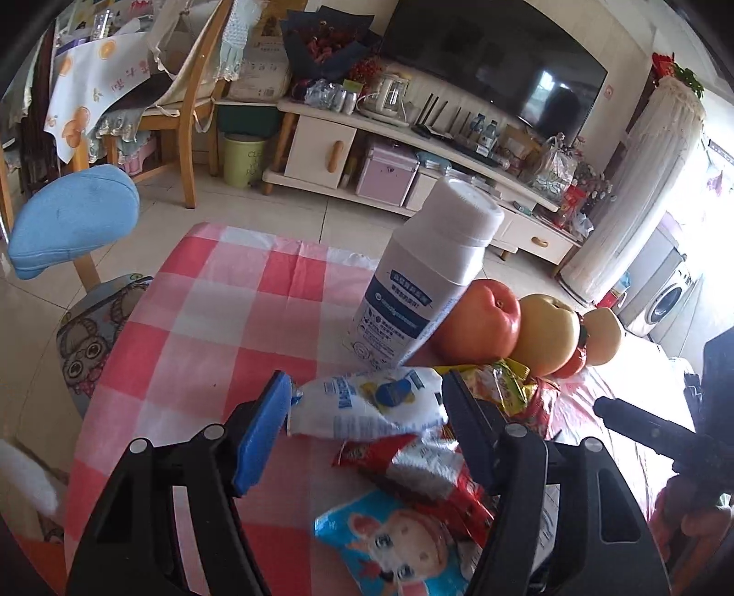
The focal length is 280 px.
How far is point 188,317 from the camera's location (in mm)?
179

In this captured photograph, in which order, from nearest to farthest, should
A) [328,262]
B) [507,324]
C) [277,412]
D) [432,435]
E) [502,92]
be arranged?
[277,412], [432,435], [507,324], [328,262], [502,92]

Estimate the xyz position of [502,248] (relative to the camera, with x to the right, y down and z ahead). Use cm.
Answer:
(72.9, -29.9, 140.0)

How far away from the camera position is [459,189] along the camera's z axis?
125 millimetres

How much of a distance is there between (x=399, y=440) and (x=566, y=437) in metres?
0.205

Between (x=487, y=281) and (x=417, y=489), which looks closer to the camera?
(x=417, y=489)

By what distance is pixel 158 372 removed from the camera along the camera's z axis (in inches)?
5.63

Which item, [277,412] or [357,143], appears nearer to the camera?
[277,412]

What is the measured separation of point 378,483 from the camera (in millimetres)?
132

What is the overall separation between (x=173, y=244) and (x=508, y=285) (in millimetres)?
1510

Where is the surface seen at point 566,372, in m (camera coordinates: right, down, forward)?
(0.218, 0.076, 0.249)

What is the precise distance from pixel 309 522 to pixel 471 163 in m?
1.340

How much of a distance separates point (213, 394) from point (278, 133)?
1239mm

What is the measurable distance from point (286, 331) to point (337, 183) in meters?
1.084

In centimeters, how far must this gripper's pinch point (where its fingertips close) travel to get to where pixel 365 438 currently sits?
3.5

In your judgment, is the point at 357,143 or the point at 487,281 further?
the point at 357,143

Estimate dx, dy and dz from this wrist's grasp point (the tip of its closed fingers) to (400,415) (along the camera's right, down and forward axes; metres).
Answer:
(0.017, 0.025, 0.012)

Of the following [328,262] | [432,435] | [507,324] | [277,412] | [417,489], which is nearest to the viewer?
[277,412]

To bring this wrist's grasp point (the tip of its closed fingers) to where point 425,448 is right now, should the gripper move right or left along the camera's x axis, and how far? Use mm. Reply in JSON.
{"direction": "right", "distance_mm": 31}

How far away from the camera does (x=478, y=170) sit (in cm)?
112.7

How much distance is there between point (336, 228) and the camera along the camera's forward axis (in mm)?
1169

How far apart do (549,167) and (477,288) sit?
139.1cm

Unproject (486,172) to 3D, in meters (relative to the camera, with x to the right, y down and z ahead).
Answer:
(0.547, -0.612, 1.132)

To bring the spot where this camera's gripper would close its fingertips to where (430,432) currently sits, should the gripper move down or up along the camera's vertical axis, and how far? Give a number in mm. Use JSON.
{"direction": "down", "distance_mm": 36}

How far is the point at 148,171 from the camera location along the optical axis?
3.370ft

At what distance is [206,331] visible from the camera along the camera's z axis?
17.8 centimetres

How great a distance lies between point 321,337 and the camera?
0.686 ft
